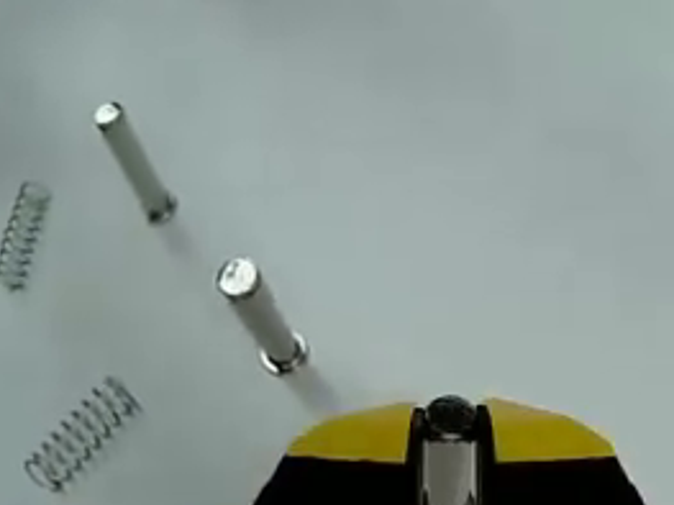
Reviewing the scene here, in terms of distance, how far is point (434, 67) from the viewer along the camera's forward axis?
0.861 ft

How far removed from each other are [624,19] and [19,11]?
18.21 inches

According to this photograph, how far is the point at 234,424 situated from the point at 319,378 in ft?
0.110

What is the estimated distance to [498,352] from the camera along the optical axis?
17.9 cm

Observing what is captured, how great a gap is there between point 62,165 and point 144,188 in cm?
7.9

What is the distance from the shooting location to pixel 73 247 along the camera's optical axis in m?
0.226

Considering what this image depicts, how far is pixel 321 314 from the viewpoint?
196 mm

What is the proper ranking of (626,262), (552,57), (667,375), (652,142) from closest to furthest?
(667,375) < (626,262) < (652,142) < (552,57)

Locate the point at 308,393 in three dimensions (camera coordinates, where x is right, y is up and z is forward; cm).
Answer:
(-1.0, -4.8, 18.0)

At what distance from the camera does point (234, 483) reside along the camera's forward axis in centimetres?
16.6

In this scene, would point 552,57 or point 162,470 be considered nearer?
point 162,470

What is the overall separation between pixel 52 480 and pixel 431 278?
165 mm

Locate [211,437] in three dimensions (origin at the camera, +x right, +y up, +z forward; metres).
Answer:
(-0.044, -0.063, 0.175)

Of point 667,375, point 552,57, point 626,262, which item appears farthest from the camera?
point 552,57

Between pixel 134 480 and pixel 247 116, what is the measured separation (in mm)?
172

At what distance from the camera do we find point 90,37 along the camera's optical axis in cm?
32.3

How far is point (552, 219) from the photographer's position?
0.205m

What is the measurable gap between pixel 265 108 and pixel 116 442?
6.59 inches

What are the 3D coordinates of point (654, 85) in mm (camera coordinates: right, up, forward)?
(165, 85, 239)

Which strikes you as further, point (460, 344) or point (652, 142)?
point (652, 142)

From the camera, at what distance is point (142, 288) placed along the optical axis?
0.211 m

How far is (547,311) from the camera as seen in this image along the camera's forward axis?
18.4 centimetres

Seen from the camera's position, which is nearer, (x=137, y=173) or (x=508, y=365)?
(x=508, y=365)
